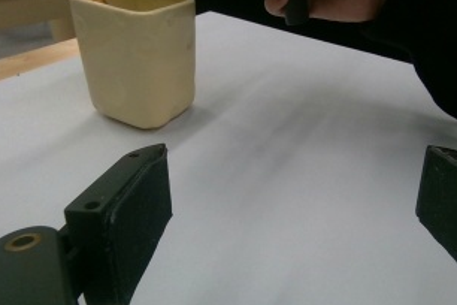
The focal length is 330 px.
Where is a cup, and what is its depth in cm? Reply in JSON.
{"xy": [135, 30], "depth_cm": 25.0}
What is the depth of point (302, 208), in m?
0.261
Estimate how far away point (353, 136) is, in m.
0.350
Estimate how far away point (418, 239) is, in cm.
25.0
